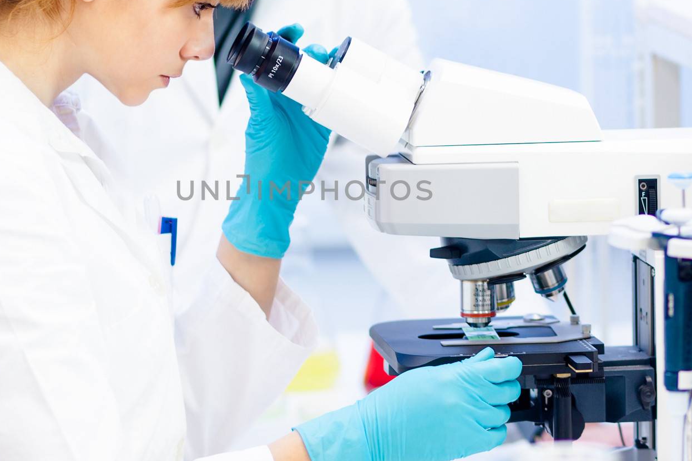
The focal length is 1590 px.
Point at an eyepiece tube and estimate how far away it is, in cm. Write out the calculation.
Location: (334, 85)
Edge pixels: (231, 45), (411, 113)
Span in pixels = √((411 - 231)² + (113 - 45)²) = 192 px
Actual span ≈ 12.2 cm
Depth = focal length · actual span / span in pixels = 1590 · 12.2 / 192 = 101.0 cm
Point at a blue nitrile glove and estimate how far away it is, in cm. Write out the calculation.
Location: (274, 165)
Edge pixels: (256, 253), (301, 28)
Span in pixels = √((301 - 256)² + (253 - 28)²) = 229 px
Actual span ≈ 17.6 cm
Depth = focal length · actual span / span in pixels = 1590 · 17.6 / 229 = 122.2 cm
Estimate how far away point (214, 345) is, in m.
1.20
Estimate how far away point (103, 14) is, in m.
1.03
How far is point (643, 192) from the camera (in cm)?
98.3
